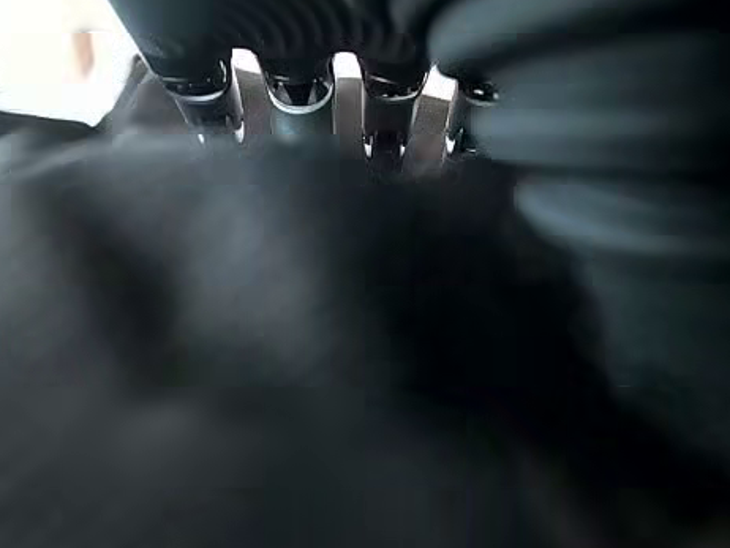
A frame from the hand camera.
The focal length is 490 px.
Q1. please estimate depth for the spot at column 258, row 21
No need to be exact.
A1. 8 cm or so.

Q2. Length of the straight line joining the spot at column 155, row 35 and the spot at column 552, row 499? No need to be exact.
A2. 9 cm

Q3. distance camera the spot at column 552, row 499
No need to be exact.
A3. 7 cm, roughly.

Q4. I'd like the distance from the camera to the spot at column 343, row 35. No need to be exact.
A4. Roughly 8 cm from the viewpoint.

